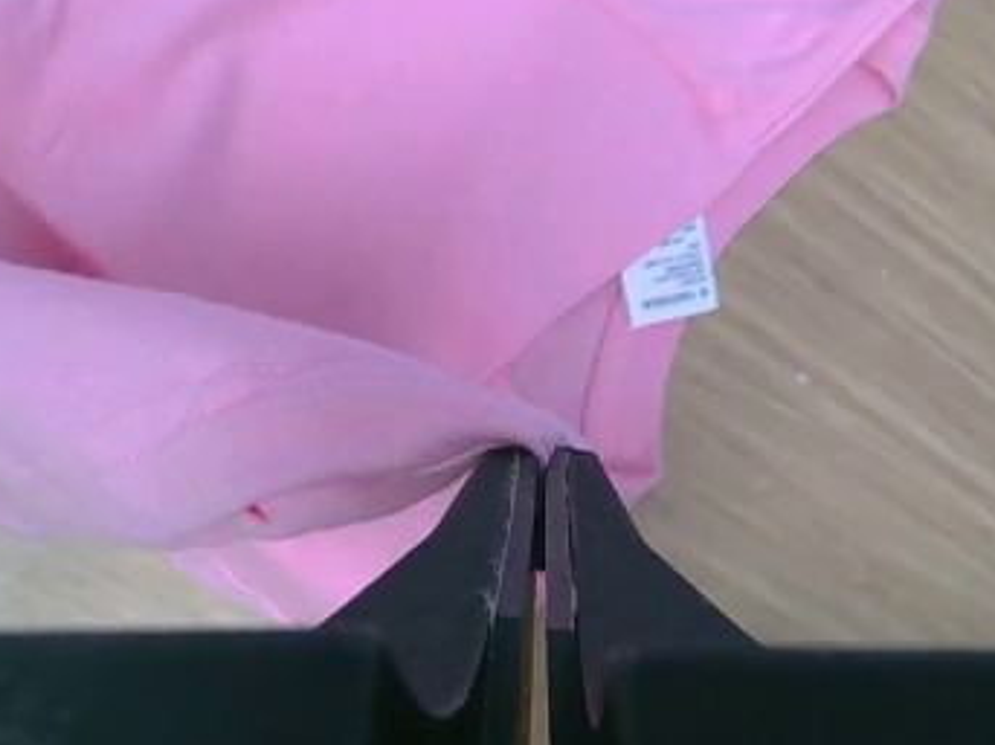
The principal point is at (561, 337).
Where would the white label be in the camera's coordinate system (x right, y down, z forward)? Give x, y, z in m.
[0.036, -0.021, 0.360]

